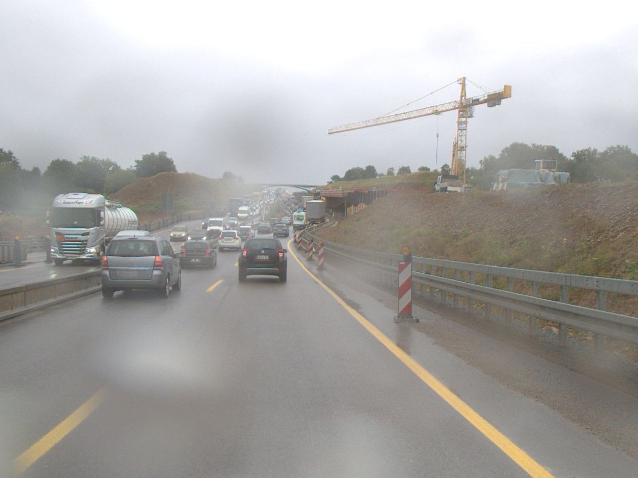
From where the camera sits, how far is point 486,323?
1487 cm

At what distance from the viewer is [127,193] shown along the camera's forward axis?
1864cm

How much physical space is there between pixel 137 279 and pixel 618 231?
1697cm

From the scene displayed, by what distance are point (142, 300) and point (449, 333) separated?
8.17m

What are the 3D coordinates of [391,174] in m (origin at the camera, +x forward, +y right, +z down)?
(15.06, 1.48, -1.26)

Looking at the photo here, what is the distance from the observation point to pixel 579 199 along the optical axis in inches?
1335

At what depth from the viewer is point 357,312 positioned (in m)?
16.0

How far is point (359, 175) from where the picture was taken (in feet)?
49.6

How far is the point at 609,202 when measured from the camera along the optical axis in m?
29.8

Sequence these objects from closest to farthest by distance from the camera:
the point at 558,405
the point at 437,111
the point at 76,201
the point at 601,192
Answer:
the point at 558,405
the point at 437,111
the point at 601,192
the point at 76,201

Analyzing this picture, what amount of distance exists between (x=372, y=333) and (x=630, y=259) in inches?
432

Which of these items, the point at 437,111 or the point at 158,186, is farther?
the point at 158,186

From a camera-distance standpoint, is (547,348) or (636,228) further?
(636,228)

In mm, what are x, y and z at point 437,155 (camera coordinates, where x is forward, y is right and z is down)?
(15020, 2396, -1609)

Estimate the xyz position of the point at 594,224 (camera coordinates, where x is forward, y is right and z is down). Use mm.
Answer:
(28664, 10591, -541)

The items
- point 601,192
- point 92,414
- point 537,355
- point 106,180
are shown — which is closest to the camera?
point 92,414

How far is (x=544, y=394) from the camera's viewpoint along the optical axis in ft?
25.8

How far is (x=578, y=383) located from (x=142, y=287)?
1257 centimetres

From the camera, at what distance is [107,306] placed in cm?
1776

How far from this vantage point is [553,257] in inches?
1086

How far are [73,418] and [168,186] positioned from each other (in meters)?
12.8

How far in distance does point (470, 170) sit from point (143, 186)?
8323 millimetres

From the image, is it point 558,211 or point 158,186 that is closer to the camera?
point 158,186
